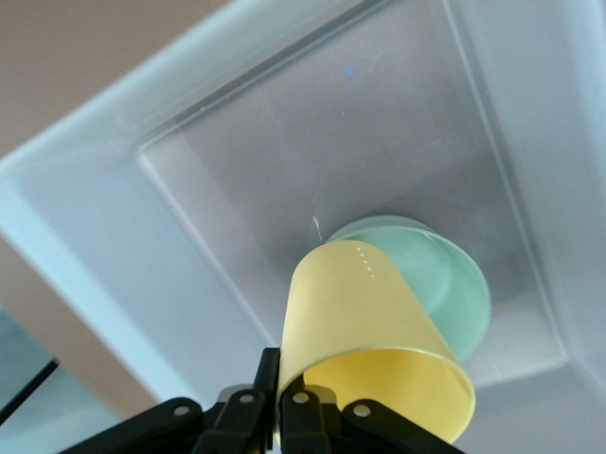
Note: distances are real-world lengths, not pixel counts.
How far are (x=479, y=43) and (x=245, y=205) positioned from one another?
0.18 m

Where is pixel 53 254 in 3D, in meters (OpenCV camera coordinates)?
(-0.160, 0.015, 0.231)

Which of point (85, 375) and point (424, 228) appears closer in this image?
point (424, 228)

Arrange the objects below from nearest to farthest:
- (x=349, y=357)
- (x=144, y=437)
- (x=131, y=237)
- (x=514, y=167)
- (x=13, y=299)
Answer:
1. (x=144, y=437)
2. (x=349, y=357)
3. (x=514, y=167)
4. (x=131, y=237)
5. (x=13, y=299)

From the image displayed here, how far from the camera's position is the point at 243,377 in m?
0.30

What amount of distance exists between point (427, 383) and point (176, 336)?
18.2cm

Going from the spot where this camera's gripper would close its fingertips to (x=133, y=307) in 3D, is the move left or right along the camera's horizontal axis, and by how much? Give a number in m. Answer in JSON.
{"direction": "left", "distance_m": 0.109}

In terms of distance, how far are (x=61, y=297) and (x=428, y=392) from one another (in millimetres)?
322

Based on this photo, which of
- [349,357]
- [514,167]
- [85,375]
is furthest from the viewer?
[85,375]

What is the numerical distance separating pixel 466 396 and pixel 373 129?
158 mm

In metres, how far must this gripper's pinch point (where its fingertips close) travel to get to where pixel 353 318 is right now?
0.05

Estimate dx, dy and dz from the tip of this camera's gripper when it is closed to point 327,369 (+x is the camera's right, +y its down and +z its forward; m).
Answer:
(0.021, 0.010, 0.027)

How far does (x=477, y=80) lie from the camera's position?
0.21 m

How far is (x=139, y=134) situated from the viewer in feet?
0.81

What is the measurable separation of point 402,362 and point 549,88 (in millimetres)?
177

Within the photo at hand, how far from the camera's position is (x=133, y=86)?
0.775 ft

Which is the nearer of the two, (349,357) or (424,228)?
(349,357)

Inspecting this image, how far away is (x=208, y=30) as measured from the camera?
0.22 m

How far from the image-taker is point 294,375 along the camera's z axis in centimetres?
13.0

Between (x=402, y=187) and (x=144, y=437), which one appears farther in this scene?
(x=402, y=187)

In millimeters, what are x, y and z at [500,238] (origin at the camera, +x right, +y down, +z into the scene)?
(135, 5, 254)

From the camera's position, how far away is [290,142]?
0.24 meters

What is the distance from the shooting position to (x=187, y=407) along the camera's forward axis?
11.1 cm

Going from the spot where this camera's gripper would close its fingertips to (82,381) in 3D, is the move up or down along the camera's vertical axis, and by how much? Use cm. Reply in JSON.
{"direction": "down", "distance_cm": 9.6}

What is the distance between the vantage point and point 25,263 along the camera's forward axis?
31.6cm

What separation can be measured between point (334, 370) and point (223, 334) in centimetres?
13.0

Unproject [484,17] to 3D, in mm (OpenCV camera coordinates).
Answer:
(97, -117, 198)
